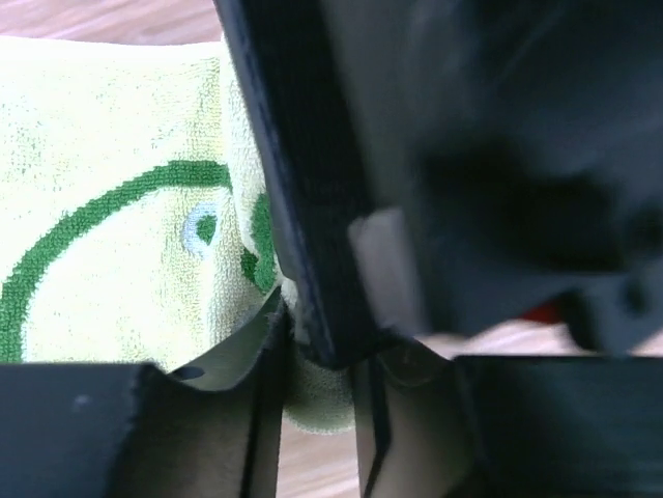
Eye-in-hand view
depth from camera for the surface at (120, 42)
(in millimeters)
Roughly 157 mm from the viewpoint.
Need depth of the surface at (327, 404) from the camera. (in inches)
Roughly 5.0 in from the viewpoint.
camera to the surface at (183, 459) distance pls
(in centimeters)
It's 4.5 cm away.
